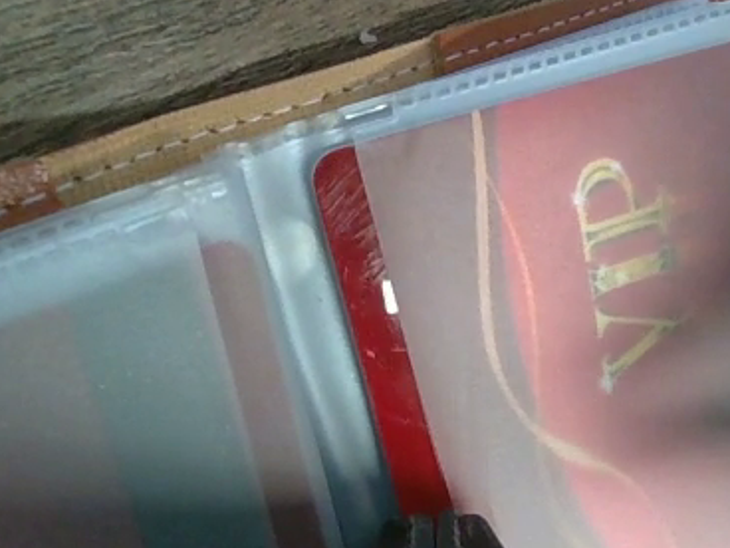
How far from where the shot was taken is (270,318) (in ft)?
0.258

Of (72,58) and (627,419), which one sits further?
(627,419)

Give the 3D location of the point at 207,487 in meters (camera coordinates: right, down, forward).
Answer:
(-0.016, 0.021, 0.079)

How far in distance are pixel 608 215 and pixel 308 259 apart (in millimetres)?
36

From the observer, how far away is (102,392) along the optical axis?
7.2 centimetres

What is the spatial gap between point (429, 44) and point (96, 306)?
46 millimetres

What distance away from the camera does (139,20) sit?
7.4 cm

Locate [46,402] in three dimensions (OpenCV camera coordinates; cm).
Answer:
(-2.8, 1.1, 7.0)

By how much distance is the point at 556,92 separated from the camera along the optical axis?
8.3 centimetres

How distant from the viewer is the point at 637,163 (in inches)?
3.47

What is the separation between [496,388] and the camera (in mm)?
90

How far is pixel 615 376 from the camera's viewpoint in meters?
0.094

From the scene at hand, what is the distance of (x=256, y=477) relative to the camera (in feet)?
0.266

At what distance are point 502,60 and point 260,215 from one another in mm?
30

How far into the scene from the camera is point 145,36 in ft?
0.246

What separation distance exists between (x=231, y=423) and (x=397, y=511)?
25mm

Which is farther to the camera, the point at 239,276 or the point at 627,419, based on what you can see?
the point at 627,419

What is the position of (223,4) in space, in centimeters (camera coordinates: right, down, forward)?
(-1.4, -2.7, 7.8)

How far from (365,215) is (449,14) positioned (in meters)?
0.029

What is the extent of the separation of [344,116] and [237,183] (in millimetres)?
13
